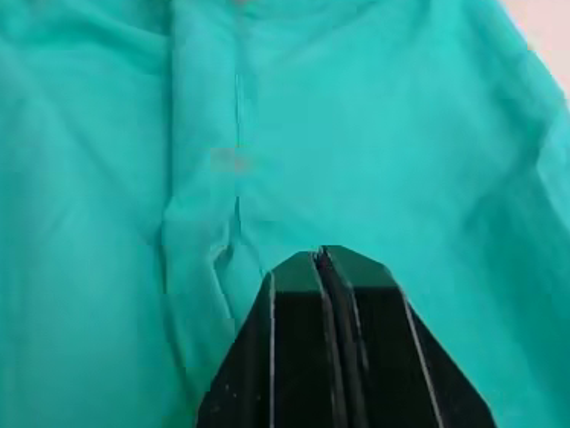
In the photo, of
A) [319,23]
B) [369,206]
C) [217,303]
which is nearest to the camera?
[217,303]

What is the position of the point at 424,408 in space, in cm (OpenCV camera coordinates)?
(1.4, 2.0, 6.1)

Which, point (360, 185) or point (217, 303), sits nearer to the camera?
point (217, 303)

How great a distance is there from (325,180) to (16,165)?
0.091m

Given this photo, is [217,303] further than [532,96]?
No

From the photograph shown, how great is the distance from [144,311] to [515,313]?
9.7 cm

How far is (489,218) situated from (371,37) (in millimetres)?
106

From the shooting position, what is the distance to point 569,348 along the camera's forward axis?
0.482 ft

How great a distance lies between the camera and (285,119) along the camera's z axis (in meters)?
0.205

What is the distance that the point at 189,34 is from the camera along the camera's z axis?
21.8cm

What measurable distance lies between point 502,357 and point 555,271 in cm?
2.7

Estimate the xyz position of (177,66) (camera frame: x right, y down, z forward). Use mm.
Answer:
(-37, -51, 207)

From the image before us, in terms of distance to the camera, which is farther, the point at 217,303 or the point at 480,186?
the point at 480,186

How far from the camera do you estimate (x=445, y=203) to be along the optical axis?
18.8 centimetres

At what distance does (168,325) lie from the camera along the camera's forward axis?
13.4 cm

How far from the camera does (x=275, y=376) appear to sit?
63 millimetres

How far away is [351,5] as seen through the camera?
10.39 inches

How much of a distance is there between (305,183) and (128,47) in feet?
0.292

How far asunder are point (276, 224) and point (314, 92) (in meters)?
0.070

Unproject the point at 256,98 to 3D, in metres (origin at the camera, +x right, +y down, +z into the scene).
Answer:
(-0.010, -0.041, 0.210)

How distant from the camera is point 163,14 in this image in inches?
9.68

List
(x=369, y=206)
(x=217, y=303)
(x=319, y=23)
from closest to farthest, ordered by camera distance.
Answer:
(x=217, y=303) → (x=369, y=206) → (x=319, y=23)

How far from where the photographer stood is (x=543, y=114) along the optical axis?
7.97 inches
